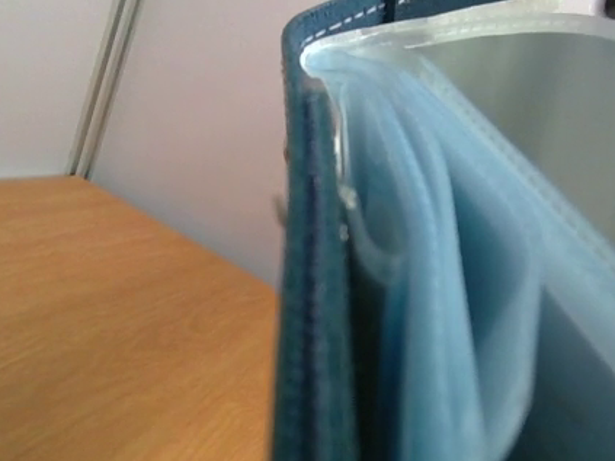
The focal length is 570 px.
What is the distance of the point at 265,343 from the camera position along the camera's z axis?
2.187 ft

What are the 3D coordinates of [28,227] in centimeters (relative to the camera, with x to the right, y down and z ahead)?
(-33.3, -0.2, 70.7)

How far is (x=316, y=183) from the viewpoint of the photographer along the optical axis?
0.078m

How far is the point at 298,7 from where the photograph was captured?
0.796 meters

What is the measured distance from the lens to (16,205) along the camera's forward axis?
74.9 centimetres

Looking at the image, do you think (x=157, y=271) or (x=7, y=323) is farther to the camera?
(x=157, y=271)

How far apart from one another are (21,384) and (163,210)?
1.563 feet

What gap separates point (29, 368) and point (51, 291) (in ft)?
0.435

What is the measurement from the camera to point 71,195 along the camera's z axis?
0.847 metres

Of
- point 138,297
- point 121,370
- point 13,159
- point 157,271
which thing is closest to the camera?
point 121,370

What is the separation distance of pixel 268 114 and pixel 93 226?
0.283m

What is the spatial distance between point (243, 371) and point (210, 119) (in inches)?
16.44

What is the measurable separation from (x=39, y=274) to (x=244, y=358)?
234 mm

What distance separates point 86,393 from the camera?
0.478 m

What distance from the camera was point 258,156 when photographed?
842 mm

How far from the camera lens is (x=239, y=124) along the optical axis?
0.848 m

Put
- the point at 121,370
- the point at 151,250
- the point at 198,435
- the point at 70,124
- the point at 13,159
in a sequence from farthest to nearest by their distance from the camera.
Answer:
the point at 70,124 → the point at 13,159 → the point at 151,250 → the point at 121,370 → the point at 198,435

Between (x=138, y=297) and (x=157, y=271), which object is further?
(x=157, y=271)

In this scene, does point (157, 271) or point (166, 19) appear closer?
point (157, 271)

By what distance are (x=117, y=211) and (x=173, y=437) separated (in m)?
0.464

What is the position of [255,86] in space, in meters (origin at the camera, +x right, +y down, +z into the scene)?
(-0.073, -0.204, 0.833)

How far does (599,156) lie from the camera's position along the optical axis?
0.177 m

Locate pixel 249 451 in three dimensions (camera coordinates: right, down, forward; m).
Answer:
(-0.050, 0.190, 0.484)
